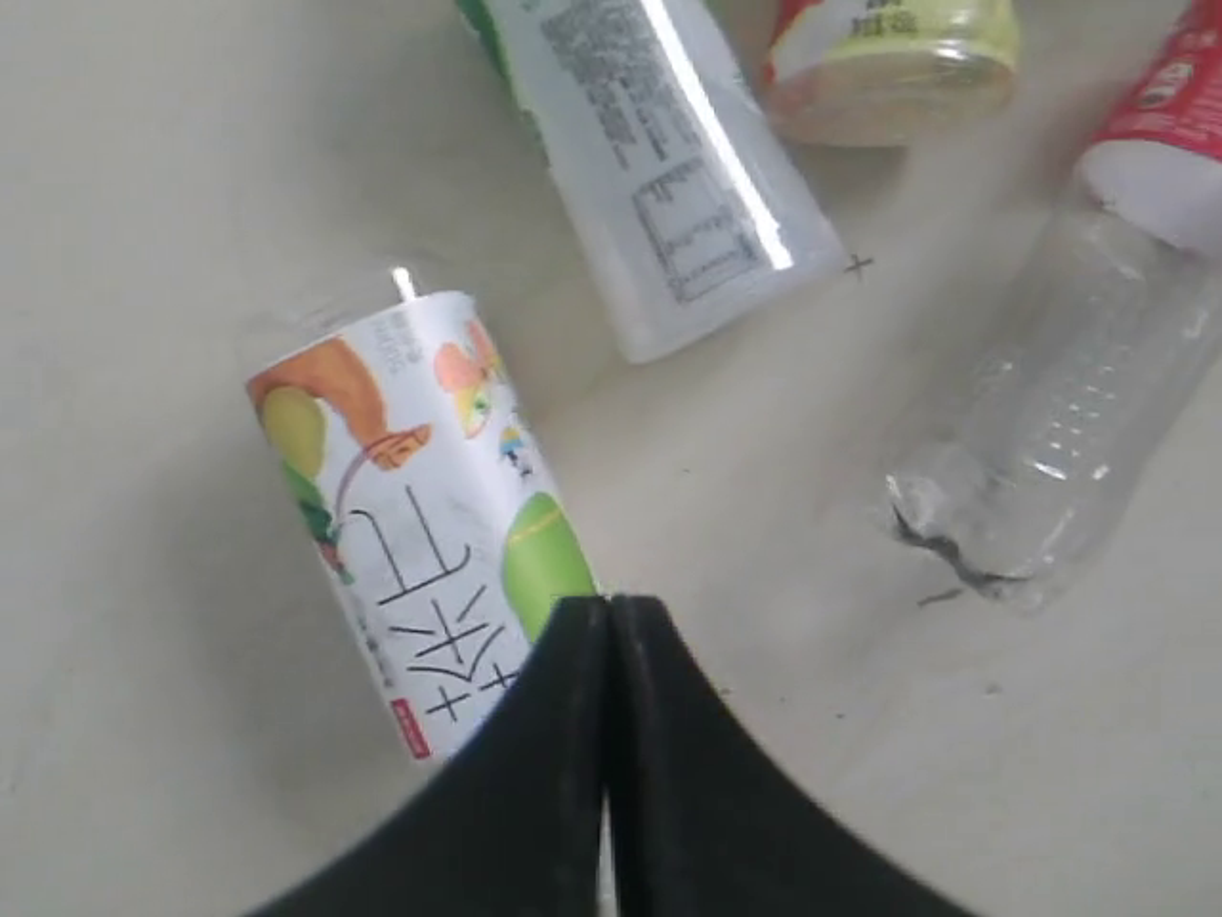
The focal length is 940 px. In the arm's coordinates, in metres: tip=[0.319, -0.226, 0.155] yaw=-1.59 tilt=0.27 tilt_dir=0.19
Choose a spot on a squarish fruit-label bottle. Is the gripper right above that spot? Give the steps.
Squarish fruit-label bottle: at (411, 526)
Where the gripper would land: (645, 466)
Offset right in the picture ~ -0.057 m
Offset up in the picture ~ -0.006 m
Picture right, in the arm's axes = (cos(yaw), sin(yaw)) = (cos(-1.59), sin(-1.59)) = (-0.019, -1.000)
Picture up, in the arm's axes = (-sin(yaw), cos(yaw)) = (1.000, -0.019)
Move = offset right * picture right + offset up * picture up = -0.057 * (-0.019, -1.000) + (-0.006) * (1.000, -0.019) = (-0.005, 0.057) m
Target = tip + move = (0.319, -0.226) + (-0.005, 0.057) = (0.314, -0.169) m
Length of the move = sqrt((-0.005)**2 + 0.057**2) = 0.057 m
Lined up (within 0.02 m)? 0.057 >= 0.02, so no
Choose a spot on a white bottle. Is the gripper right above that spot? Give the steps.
White bottle: at (659, 161)
Where the gripper would land: (645, 466)
Offset right in the picture ~ 0.004 m
Offset up in the picture ~ 0.083 m
Picture right, in the arm's axes = (cos(yaw), sin(yaw)) = (cos(-1.59), sin(-1.59)) = (-0.019, -1.000)
Picture up, in the arm's axes = (-sin(yaw), cos(yaw)) = (1.000, -0.019)
Move = offset right * picture right + offset up * picture up = 0.004 * (-0.019, -1.000) + 0.083 * (1.000, -0.019) = (0.083, -0.006) m
Target = tip + move = (0.319, -0.226) + (0.083, -0.006) = (0.402, -0.232) m
Length of the move = sqrt(0.083**2 + (-0.006)**2) = 0.083 m
Lined up (within 0.02 m)? 0.083 >= 0.02, so no
